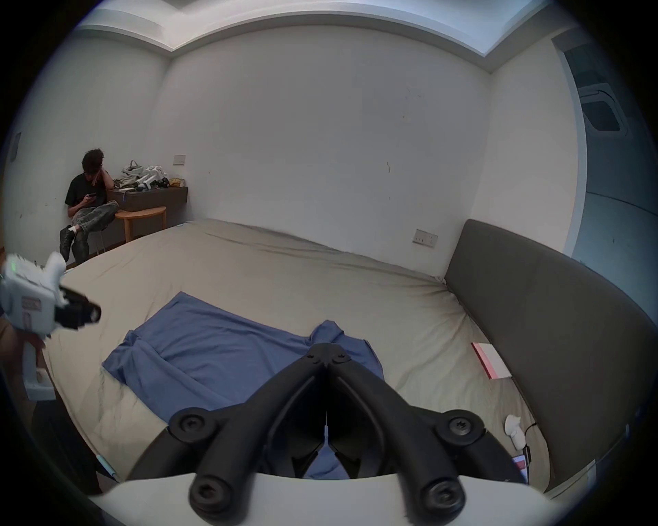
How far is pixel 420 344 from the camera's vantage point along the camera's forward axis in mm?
608

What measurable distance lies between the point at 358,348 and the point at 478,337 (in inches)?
25.39

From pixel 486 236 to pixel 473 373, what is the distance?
77.9 centimetres

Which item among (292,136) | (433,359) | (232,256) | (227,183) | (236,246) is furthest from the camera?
(227,183)

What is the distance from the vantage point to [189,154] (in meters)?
1.255

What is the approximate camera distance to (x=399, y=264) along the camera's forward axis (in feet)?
4.427

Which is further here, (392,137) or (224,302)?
(392,137)

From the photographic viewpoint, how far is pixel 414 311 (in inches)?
32.33

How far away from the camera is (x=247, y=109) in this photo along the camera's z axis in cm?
108.7

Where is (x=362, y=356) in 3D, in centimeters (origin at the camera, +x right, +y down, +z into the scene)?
(9.5, 26.3, 50.4)

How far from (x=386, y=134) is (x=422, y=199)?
49.9cm

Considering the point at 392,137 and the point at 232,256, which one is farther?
the point at 392,137

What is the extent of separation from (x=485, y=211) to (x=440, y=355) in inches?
39.32

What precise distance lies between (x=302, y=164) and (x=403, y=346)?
1.218 meters

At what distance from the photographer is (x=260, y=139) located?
117.0 cm

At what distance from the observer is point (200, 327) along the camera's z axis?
0.460m

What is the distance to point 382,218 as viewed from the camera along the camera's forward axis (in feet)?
4.134

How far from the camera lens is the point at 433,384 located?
0.447 m

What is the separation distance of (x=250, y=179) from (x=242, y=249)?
0.617m

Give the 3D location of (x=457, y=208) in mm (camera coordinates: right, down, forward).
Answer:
(902, -385, 1142)

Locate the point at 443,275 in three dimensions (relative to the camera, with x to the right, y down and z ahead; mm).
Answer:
(869, 90, 1316)

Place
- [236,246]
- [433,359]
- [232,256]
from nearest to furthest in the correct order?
[433,359] → [232,256] → [236,246]

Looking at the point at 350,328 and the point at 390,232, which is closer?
the point at 350,328
